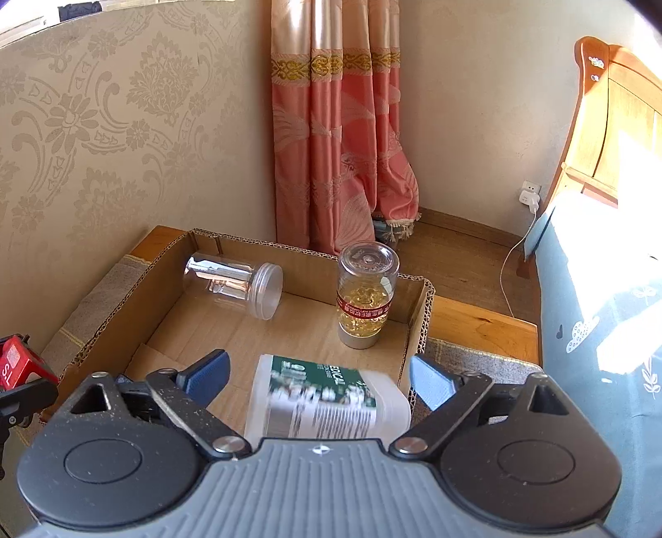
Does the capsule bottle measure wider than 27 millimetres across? yes
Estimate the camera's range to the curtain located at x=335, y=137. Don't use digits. six hundred ninety-three millimetres
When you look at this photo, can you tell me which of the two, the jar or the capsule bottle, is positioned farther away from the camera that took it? the jar
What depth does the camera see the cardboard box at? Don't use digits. two hundred thirty-three millimetres
